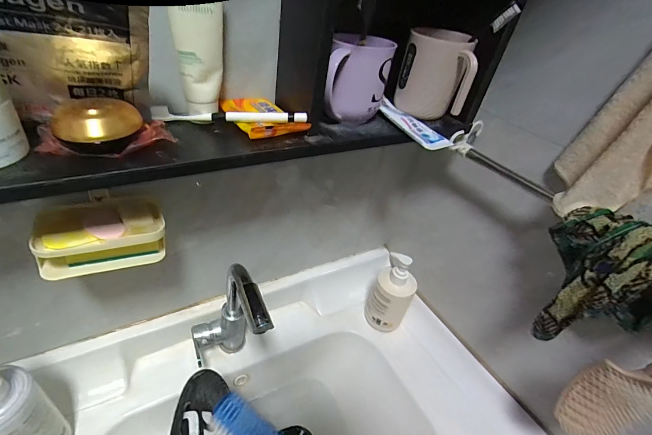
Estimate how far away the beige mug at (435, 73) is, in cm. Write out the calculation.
Endpoints: (449, 30), (425, 120)
Real span ≈ 12.7 cm
Span in pixels = √((449 - 425)² + (120 - 30)²) = 93 px
Focal length ≈ 340 px
Distance = focal length · real span / span in pixels = 340 · 12.7 / 93 = 46.4 cm
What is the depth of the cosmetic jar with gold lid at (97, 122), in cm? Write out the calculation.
Endpoints: (49, 124), (143, 124)
Real span ≈ 9.2 cm
Span in pixels = 143 - 49 = 94 px
Distance = focal length · real span / span in pixels = 340 · 9.2 / 94 = 33.3 cm
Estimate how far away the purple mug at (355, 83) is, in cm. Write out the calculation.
Endpoints: (370, 35), (354, 123)
Real span ≈ 11.0 cm
Span in pixels = √((370 - 354)² + (123 - 35)²) = 89 px
Distance = focal length · real span / span in pixels = 340 · 11.0 / 89 = 42.0 cm
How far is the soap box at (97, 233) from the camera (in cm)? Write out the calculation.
Endpoints: (28, 247), (165, 223)
Real span ≈ 17.0 cm
Span in pixels = √((165 - 28)² + (247 - 223)²) = 139 px
Distance = focal length · real span / span in pixels = 340 · 17.0 / 139 = 41.6 cm
